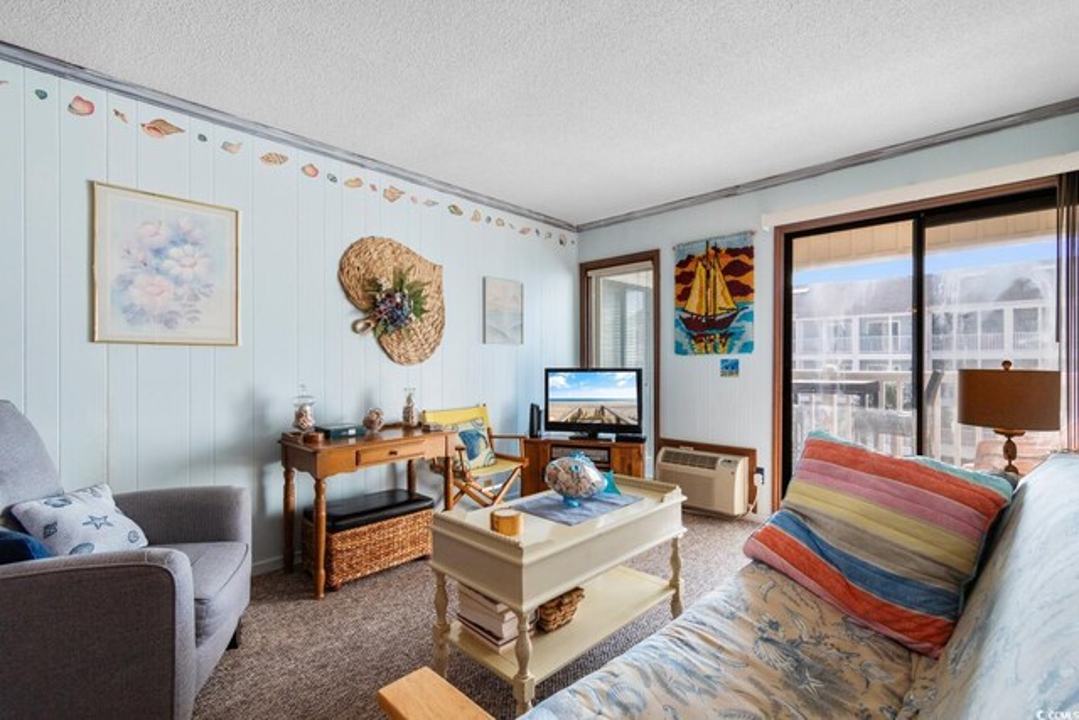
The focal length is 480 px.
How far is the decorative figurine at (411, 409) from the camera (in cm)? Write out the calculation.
Endpoints: (410, 387), (410, 427)
Actual size ≈ 25.9 cm
Apparent size = 427 − 387 = 40 px
Depth = focal length × actual size / apparent size = 480 × 25.9 / 40 = 310.8 cm
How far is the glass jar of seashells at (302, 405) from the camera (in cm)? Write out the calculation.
Endpoints: (303, 384), (303, 433)
Actual size ≈ 26.9 cm
Apparent size = 433 − 384 = 49 px
Depth = focal length × actual size / apparent size = 480 × 26.9 / 49 = 263.5 cm
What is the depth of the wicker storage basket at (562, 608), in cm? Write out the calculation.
Endpoints: (534, 623), (584, 598)
Actual size ≈ 20.1 cm
Apparent size = √((584 − 534)² + (623 − 598)²) = 56 px
Depth = focal length × actual size / apparent size = 480 × 20.1 / 56 = 172.3 cm
